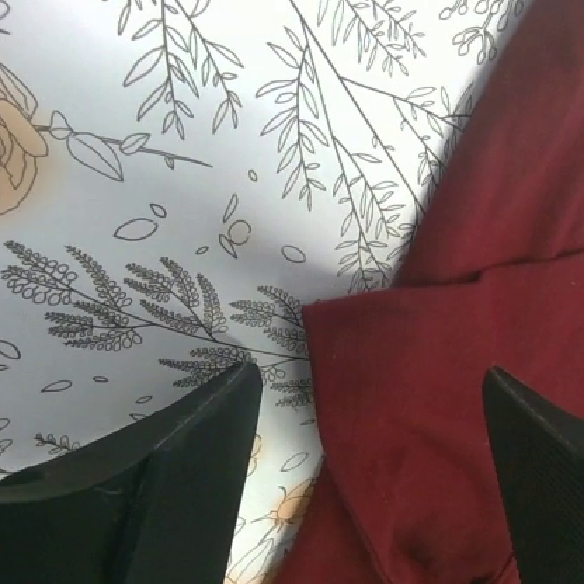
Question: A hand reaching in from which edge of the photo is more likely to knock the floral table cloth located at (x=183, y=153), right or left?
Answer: Left

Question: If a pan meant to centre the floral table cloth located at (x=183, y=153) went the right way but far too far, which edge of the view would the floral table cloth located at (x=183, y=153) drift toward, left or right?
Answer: Right

